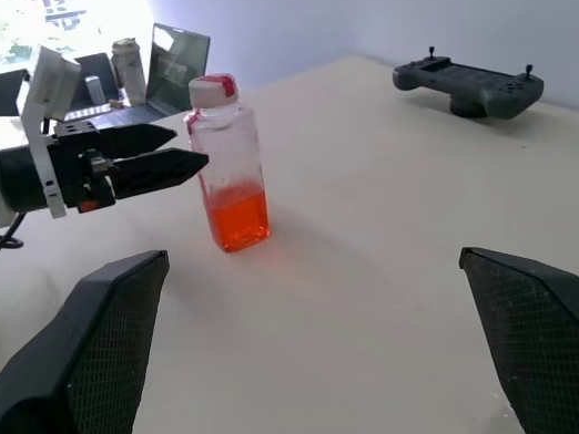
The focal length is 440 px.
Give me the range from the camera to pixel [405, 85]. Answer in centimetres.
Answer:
66.4
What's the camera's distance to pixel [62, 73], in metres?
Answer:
0.306
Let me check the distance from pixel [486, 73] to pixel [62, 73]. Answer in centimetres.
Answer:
54.5
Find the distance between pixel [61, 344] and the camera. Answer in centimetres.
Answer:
6.1
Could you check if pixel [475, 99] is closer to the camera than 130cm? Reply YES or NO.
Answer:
YES
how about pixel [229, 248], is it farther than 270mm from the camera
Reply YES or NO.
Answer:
YES
